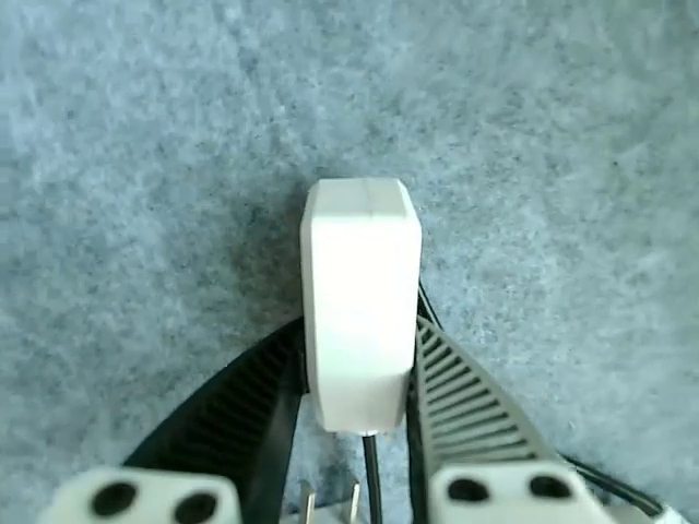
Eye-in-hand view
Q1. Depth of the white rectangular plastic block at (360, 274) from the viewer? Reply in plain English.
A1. Depth: 0.097 meters.

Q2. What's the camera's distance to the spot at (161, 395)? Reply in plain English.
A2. I'd say 0.127 meters.

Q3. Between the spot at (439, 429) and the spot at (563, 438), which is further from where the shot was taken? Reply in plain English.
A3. Looks like the spot at (563, 438).

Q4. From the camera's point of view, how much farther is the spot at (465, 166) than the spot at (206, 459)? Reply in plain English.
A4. About 0.037 meters.

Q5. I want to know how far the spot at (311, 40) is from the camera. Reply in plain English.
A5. About 0.111 meters.

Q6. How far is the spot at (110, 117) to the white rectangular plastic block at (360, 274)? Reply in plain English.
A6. That's roughly 0.067 meters.

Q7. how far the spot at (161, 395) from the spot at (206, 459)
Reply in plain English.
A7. I'd say 0.050 meters.

